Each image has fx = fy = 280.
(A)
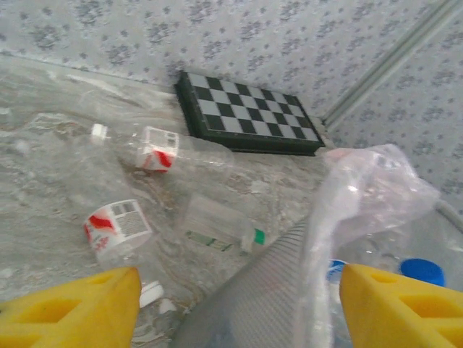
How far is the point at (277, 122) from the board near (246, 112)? 87 mm
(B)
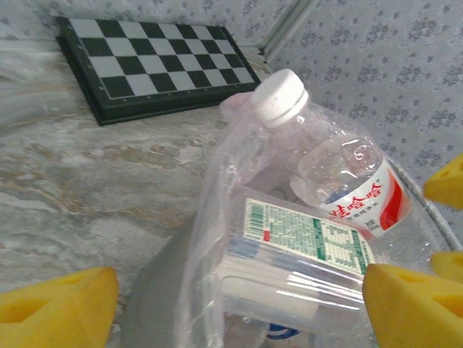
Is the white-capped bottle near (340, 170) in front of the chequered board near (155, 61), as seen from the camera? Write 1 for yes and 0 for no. 1
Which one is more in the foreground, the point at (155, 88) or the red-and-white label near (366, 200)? The red-and-white label near (366, 200)
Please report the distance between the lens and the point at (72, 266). 336 mm
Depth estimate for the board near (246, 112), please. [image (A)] 626 mm
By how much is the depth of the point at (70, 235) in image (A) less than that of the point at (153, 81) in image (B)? 124 mm
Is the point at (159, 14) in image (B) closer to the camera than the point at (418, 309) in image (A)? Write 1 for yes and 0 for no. 0
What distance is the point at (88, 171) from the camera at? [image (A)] 409 mm
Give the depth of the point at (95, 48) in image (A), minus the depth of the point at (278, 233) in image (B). 368 mm
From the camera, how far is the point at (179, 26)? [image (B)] 577 mm
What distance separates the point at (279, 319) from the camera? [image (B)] 149 mm
